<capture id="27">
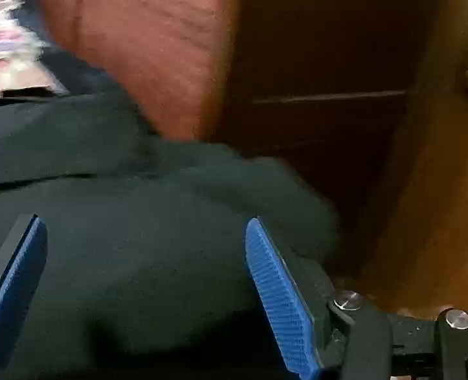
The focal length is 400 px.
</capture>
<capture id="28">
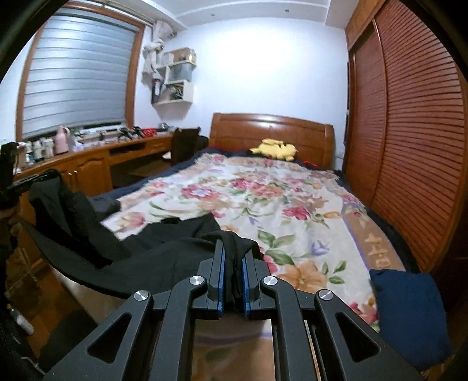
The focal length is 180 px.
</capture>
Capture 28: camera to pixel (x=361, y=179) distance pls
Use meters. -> 1.039
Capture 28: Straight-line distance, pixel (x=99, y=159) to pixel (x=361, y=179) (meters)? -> 2.004
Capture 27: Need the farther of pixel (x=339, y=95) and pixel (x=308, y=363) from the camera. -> pixel (x=339, y=95)
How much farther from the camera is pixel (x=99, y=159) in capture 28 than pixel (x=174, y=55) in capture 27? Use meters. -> 0.553
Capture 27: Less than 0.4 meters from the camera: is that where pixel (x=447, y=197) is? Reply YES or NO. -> NO.
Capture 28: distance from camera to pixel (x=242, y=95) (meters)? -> 1.907
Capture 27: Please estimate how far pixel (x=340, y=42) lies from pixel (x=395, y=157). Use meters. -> 0.382
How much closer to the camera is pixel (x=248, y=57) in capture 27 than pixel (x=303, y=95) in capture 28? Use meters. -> 1.191
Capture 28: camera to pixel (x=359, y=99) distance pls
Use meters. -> 1.045
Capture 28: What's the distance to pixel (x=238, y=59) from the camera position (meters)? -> 1.761
